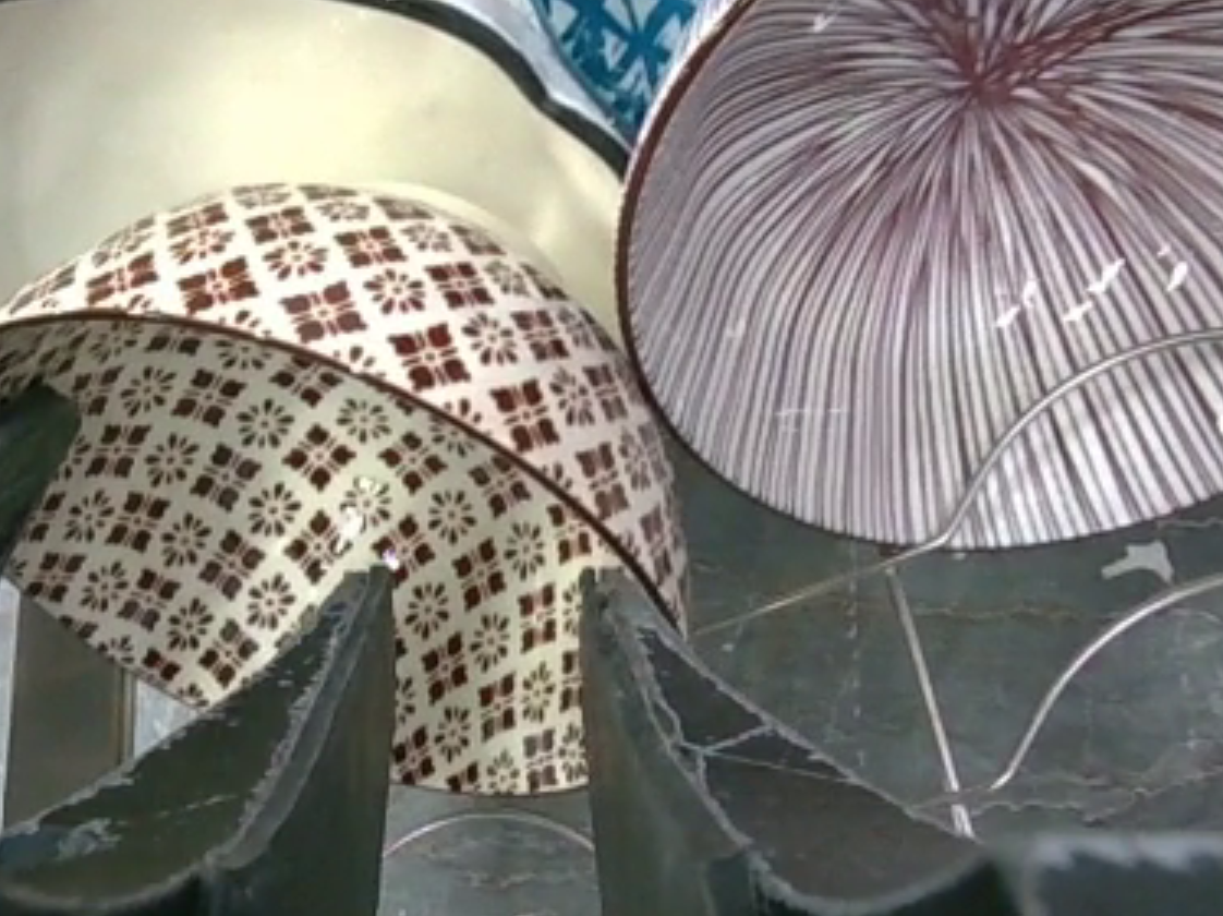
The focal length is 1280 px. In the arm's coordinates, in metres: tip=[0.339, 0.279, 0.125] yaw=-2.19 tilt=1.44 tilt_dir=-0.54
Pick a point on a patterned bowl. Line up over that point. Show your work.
Patterned bowl: at (1149, 40)
Going straight down, the gripper lands at: (797, 824)
Error right in the picture: about 0.088 m
Error up in the picture: about 0.085 m
Picture right, in the arm's axes = (cos(yaw), sin(yaw)) = (cos(-2.19), sin(-2.19)) = (-0.580, -0.814)
Picture up, in the arm's axes = (-sin(yaw), cos(yaw)) = (0.814, -0.580)
Move = error right * picture right + error up * picture up = 0.088 * (-0.580, -0.814) + 0.085 * (0.814, -0.580) = (0.018, -0.121) m
Target = tip + move = (0.339, 0.279) + (0.018, -0.121) = (0.357, 0.158) m
Length of the move = sqrt(0.018^2 + (-0.121)^2) = 0.122 m
Lined up before the move (within 0.02 m)? 0.122 >= 0.02, so no
